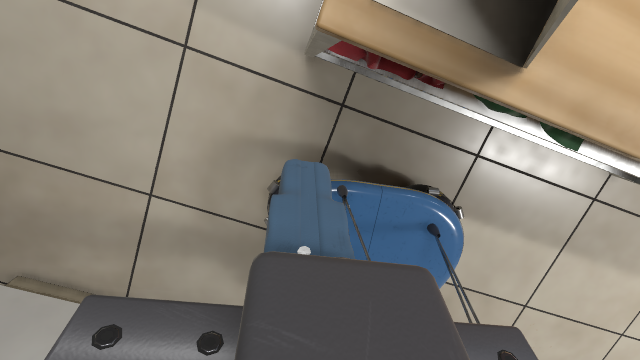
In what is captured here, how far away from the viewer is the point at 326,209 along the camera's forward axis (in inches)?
4.74

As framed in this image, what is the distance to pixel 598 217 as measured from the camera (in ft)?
4.210

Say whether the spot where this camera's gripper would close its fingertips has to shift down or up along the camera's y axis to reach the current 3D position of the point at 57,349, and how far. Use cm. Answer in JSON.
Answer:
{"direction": "down", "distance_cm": 2.5}

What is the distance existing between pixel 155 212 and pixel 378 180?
2.552 feet

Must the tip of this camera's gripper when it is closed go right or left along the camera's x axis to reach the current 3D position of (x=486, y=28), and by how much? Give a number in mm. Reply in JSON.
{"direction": "right", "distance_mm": 157}

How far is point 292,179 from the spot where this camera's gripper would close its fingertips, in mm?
24

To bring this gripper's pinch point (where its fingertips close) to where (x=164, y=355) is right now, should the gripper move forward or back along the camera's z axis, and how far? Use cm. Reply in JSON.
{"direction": "back", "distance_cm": 9.9}

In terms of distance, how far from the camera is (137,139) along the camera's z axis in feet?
3.561

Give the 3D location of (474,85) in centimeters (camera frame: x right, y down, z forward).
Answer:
(14.7, -9.0, 32.2)

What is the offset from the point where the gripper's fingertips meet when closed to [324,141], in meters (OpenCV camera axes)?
(0.023, -0.131, 0.967)

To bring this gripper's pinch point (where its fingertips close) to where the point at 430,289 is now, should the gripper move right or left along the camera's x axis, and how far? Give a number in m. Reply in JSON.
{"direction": "right", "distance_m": 0.026}

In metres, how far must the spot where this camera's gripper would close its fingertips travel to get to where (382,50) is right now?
0.202

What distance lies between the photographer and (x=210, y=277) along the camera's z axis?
1.262 m

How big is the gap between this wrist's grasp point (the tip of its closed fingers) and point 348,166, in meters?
1.007

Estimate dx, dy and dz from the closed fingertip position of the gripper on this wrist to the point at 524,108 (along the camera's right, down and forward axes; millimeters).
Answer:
(209, -73, 174)

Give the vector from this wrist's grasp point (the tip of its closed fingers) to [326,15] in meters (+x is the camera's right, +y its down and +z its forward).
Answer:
(0.014, -0.146, 0.137)

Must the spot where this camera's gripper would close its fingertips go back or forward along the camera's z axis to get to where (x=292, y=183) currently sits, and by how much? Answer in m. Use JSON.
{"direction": "back", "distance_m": 0.026}

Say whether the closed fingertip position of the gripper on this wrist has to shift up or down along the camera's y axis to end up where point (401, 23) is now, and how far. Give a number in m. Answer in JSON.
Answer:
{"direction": "up", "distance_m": 0.142}

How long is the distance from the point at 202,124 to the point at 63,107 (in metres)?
0.417

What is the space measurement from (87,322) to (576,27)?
16.06 inches
